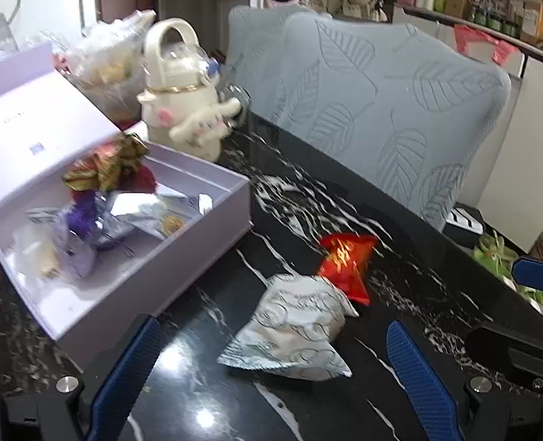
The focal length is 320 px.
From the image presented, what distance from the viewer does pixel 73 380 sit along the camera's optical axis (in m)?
0.07

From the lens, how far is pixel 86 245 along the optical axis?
247 mm

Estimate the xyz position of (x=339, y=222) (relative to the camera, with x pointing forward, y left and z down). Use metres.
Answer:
(0.346, -0.074, 0.002)

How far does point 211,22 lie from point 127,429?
2.96 meters

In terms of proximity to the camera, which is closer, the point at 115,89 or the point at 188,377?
the point at 188,377

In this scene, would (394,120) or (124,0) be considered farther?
(124,0)

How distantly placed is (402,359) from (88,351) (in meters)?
0.20

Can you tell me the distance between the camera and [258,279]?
281mm

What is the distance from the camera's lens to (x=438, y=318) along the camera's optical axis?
9.78 inches

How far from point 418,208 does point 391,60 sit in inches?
10.07

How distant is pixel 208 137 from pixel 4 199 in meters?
0.26

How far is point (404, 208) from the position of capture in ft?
1.22

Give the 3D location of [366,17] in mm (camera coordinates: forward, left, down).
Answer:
(2069, -744, -1609)

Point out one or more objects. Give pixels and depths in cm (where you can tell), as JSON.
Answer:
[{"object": "grey leaf-pattern chair", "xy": [387, 107], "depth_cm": 46.8}, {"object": "cream cartoon kettle", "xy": [184, 87], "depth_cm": 32.8}, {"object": "white patterned soft packet", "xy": [293, 328], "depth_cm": 18.9}, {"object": "open lilac box", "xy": [169, 237]}, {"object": "red packet", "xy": [345, 261], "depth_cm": 25.9}]

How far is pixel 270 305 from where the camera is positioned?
0.20 m

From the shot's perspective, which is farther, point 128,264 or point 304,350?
point 128,264

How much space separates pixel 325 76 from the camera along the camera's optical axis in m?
0.54

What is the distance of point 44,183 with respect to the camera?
0.31m
